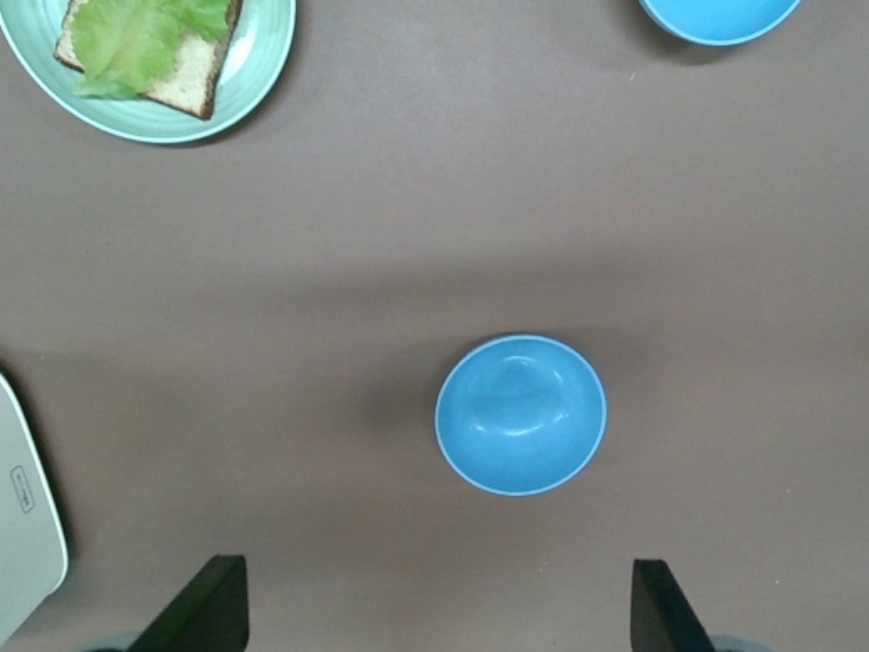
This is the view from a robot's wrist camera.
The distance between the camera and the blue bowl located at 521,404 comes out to 55.5 cm.
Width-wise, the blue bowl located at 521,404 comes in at 13.6 cm.
